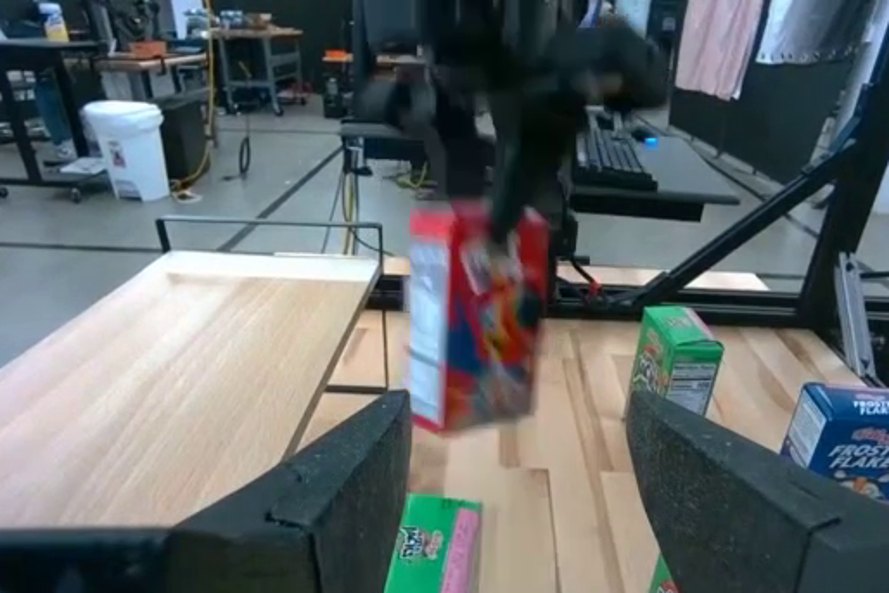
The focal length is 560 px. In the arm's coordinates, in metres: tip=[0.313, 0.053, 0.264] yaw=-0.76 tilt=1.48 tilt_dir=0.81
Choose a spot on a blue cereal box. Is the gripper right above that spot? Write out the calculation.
Blue cereal box: pixel (863, 438)
Spot straight below the gripper: below the image
Error right in the image ≈ 0.250 m
Error up in the image ≈ 0.207 m
Image right, in the arm's axes = (cos(yaw), sin(yaw)) = (cos(-0.76), sin(-0.76)) = (0.725, -0.689)
Image up, in the arm's axes = (-sin(yaw), cos(yaw)) = (0.689, 0.725)
Move = error right * image right + error up * image up = 0.250 * (0.725, -0.689) + 0.207 * (0.689, 0.725) = (0.324, -0.022) m
Goal = tip + move = (0.313, 0.053) + (0.324, -0.022) = (0.637, 0.031) m
Distance to move = sqrt(0.324^2 + (-0.022)^2) = 0.325 m
Lined up (within 0.02 m)? 0.325 >= 0.02, so no
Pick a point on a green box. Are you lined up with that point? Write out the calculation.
Green box: pixel (678, 357)
Spot straight below the gripper: below the image
Error right in the image ≈ 0.153 m
Error up in the image ≈ 0.293 m
Image right, in the arm's axes = (cos(yaw), sin(yaw)) = (cos(-0.76), sin(-0.76)) = (0.725, -0.689)
Image up, in the arm's axes = (-sin(yaw), cos(yaw)) = (0.689, 0.725)
Move = error right * image right + error up * image up = 0.153 * (0.725, -0.689) + 0.293 * (0.689, 0.725) = (0.313, 0.107) m
Goal = tip + move = (0.313, 0.053) + (0.313, 0.107) = (0.626, 0.160) m
Distance to move = sqrt(0.313^2 + 0.107^2) = 0.331 m
Lined up (within 0.02 m)? 0.331 >= 0.02, so no
